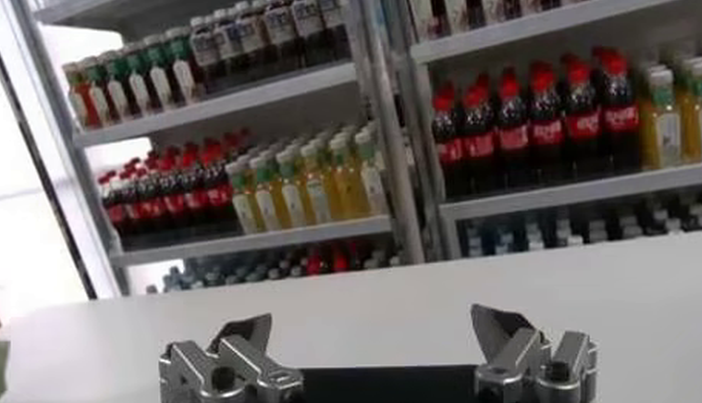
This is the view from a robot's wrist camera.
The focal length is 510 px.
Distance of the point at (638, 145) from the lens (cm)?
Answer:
100.2cm
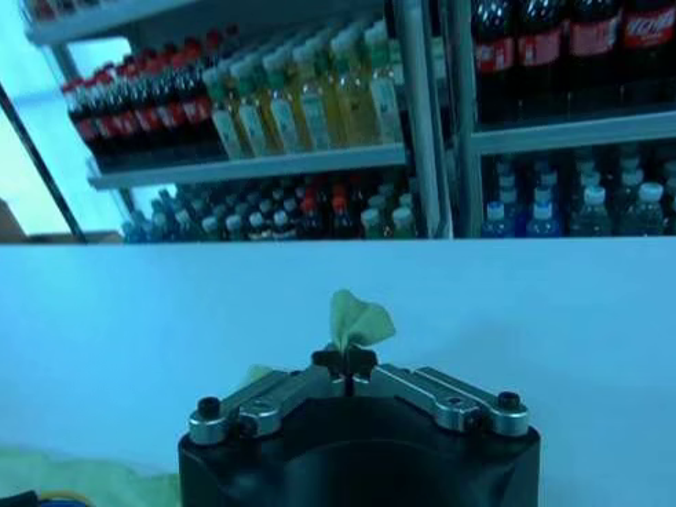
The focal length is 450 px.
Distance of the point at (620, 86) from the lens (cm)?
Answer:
83.0cm
